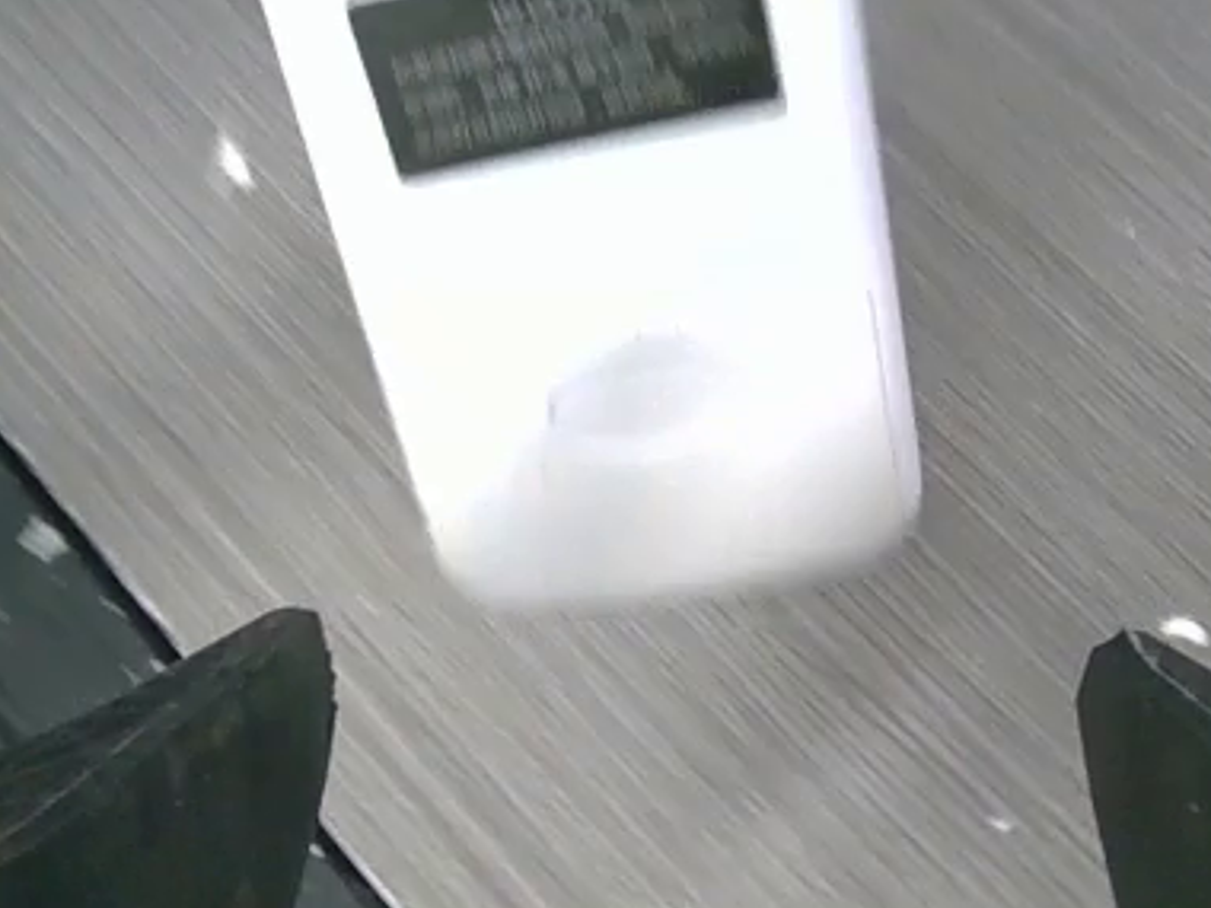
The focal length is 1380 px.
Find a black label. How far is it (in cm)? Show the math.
Pixel: (565, 43)
Edges: (374, 92), (764, 10)
Size in the image = √((764 − 374)² + (92 − 10)²) = 399 px
Physical size ≈ 3.6 cm
Depth = focal length × physical size ÷ size in the image = 1380 × 3.6 ÷ 399 = 12.5 cm
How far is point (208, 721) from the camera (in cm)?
11.4
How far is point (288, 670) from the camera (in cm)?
13.6
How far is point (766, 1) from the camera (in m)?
0.121
